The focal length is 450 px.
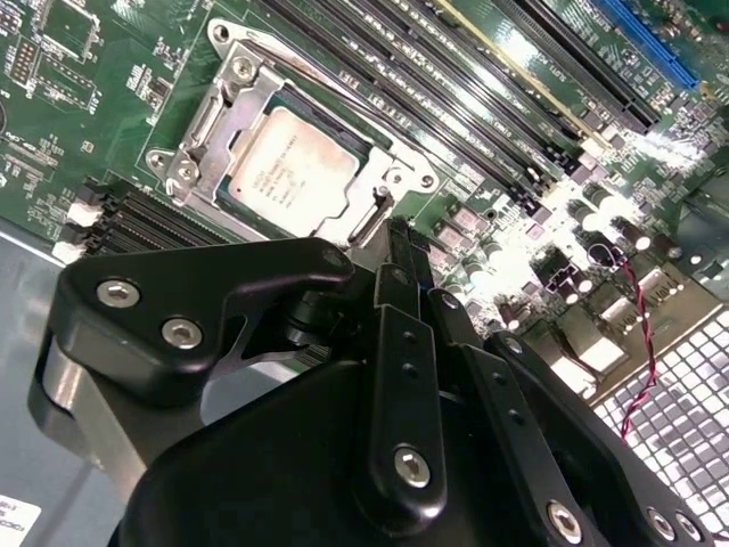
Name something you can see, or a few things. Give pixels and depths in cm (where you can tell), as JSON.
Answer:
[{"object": "cpu cover", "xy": [242, 94], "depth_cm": 16.2}, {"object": "thin wire lever", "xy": [343, 86]}]

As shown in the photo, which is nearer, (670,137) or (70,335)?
(70,335)

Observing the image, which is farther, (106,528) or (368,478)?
(106,528)

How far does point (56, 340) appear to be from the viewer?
0.233 ft

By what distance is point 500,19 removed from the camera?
0.16m

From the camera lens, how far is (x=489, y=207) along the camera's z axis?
19.2cm

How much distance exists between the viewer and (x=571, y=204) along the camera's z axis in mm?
191

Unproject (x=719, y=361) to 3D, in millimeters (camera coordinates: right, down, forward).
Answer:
(133, 34, 166)

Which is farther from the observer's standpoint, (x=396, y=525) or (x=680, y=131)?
(x=680, y=131)

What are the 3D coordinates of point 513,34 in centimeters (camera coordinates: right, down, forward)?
(5.3, -8.4, 15.9)

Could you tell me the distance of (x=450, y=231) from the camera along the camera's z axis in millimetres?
190

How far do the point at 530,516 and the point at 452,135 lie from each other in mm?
142

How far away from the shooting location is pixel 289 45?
15.9cm

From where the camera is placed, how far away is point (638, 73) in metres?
0.17

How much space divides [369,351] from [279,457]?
31 millimetres

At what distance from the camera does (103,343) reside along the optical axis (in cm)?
6.8

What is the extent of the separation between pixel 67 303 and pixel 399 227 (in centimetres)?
11.1

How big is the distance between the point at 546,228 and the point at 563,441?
12.0 centimetres
